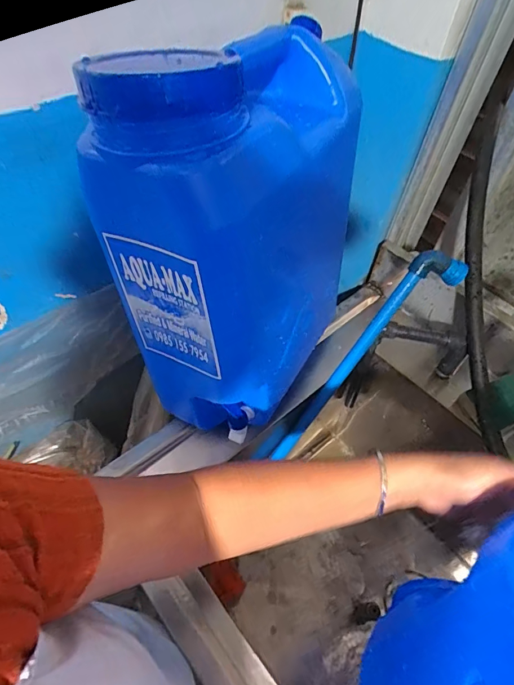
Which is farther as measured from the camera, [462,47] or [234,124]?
[462,47]

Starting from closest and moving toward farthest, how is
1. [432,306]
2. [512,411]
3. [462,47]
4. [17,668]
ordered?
[17,668], [462,47], [512,411], [432,306]

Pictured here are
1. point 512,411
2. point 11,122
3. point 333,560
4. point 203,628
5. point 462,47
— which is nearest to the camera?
point 11,122

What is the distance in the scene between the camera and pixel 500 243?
2.296ft

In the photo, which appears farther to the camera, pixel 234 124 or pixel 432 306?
pixel 432 306

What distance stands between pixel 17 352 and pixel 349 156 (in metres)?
0.505

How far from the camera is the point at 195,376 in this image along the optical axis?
46.0 centimetres

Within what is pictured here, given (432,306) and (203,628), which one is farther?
(432,306)

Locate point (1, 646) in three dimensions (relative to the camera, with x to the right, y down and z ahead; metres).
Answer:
(-0.107, 0.128, 0.168)

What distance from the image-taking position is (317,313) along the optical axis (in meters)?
0.577

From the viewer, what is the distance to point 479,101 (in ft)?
2.020

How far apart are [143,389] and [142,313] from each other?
0.332m

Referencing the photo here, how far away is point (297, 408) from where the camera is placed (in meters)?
0.641

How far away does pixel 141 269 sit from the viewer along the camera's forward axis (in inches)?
14.77

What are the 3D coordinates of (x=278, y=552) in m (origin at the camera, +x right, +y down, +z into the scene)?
(0.042, 0.425, 0.815)

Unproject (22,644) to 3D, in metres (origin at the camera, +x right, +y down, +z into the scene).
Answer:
(-0.103, 0.133, 0.177)

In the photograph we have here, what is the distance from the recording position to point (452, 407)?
2.174 feet

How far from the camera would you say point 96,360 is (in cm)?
65.3

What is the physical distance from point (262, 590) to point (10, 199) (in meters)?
0.776

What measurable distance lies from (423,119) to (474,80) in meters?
0.078

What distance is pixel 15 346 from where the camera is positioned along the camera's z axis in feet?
1.750

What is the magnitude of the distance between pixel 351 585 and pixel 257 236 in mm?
707

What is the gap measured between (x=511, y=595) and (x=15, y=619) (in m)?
0.293
